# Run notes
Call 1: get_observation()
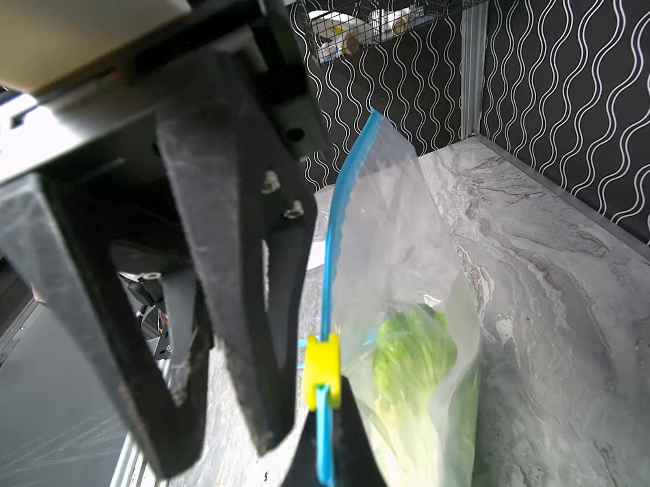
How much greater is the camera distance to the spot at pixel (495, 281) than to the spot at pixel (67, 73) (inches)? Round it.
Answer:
Something like 13 inches.
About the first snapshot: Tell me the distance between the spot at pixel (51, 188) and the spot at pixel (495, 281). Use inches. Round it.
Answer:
Approximately 19 inches.
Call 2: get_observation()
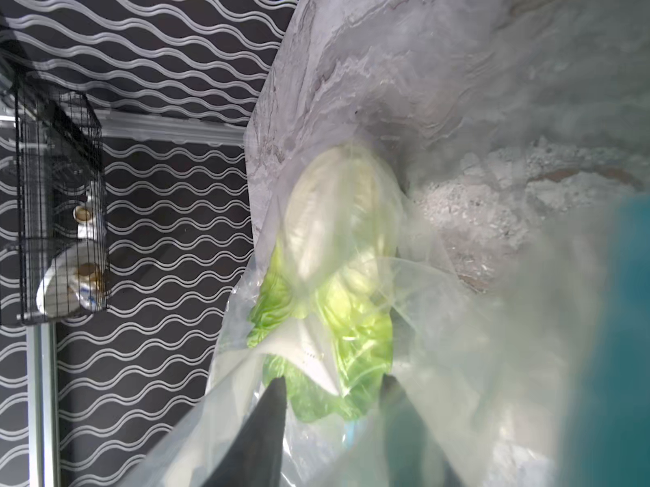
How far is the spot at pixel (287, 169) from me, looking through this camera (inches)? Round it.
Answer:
That's 16 inches.
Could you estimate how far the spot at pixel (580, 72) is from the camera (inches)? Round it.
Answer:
The camera is 4 inches from the spot at pixel (580, 72).
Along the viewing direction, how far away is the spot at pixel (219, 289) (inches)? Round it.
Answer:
Around 27 inches.
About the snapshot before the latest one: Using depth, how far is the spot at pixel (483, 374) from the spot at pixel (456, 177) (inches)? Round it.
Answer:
roughly 16 inches
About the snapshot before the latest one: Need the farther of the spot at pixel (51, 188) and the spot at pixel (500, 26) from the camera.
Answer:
The spot at pixel (500, 26) is further.
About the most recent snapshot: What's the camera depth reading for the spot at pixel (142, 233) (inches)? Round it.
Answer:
Depth: 25 inches.
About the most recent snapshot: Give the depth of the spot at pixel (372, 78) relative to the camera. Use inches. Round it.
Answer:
Estimated at 9 inches.
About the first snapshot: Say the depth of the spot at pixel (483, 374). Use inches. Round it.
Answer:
It's about 13 inches away.
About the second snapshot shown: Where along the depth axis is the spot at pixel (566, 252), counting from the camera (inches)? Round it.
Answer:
I'd say 5 inches.
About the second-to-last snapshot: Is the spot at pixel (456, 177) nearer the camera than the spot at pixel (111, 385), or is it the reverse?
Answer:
The spot at pixel (111, 385) is closest.
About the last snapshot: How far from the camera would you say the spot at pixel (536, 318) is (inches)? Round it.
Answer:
Somewhere near 5 inches.
